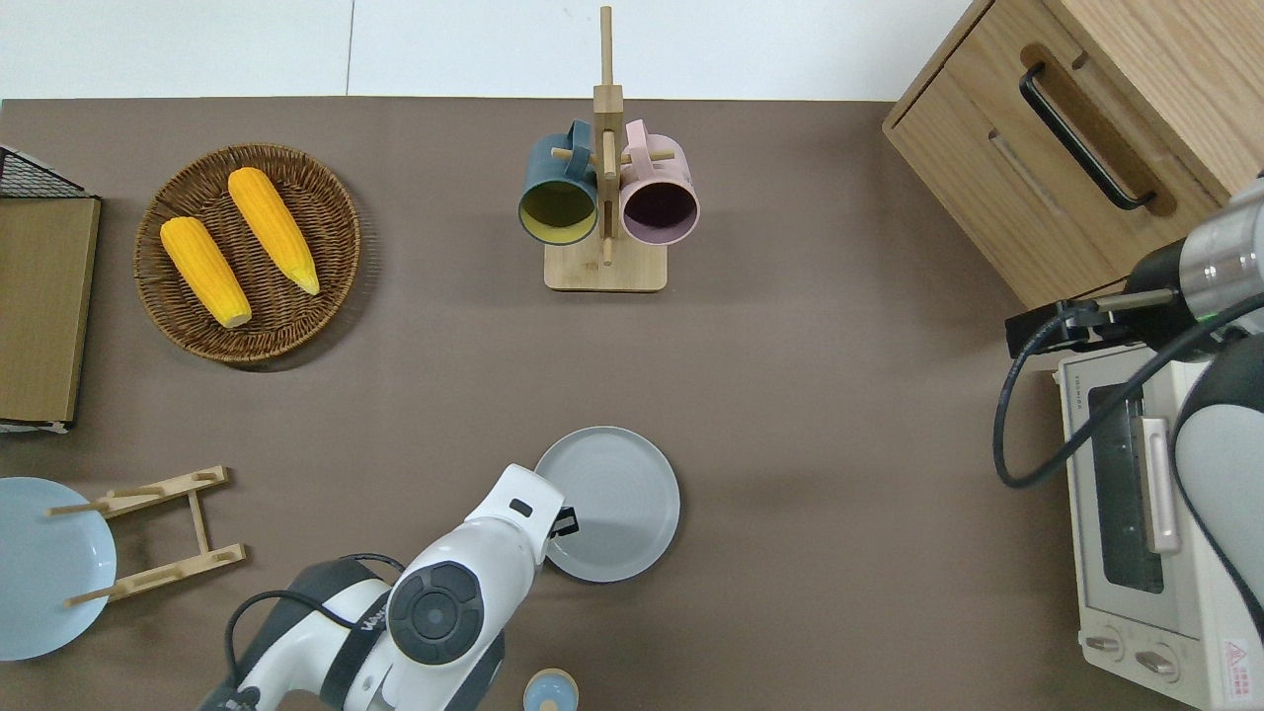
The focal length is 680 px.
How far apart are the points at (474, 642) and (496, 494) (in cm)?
16.7
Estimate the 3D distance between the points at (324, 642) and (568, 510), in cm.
28.6
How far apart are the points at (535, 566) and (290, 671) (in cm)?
20.5
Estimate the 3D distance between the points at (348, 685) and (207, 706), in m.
0.093
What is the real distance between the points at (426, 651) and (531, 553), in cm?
14.7
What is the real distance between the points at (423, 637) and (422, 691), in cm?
5.1
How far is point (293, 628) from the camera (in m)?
0.518
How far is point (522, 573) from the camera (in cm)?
58.8
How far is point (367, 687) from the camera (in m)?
0.517
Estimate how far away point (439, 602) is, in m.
0.487
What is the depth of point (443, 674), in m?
0.496
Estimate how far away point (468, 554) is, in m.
0.512
